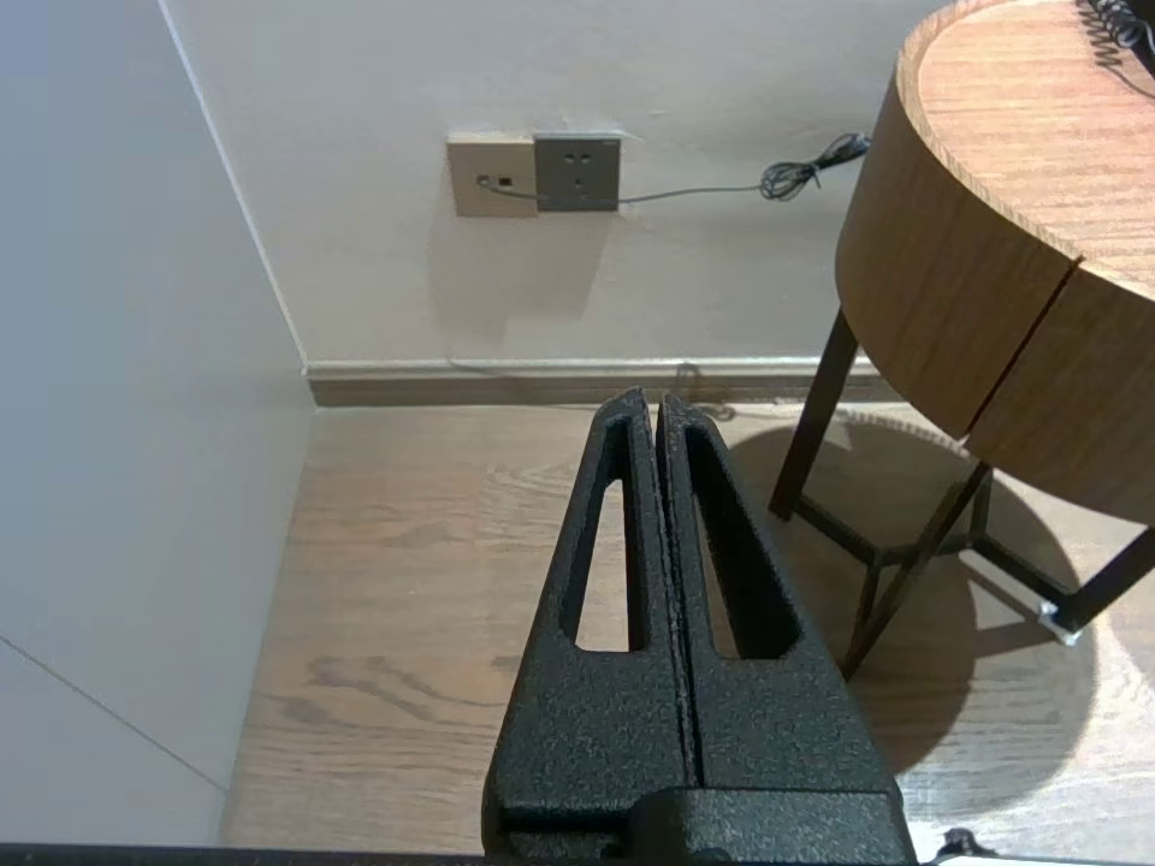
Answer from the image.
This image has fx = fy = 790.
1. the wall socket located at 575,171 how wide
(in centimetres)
approximately 8.7 cm
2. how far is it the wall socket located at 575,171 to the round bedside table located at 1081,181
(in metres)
approximately 0.487 m
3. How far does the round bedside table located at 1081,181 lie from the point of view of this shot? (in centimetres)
approximately 44.8 cm
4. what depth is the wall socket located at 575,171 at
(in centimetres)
approximately 81.1 cm
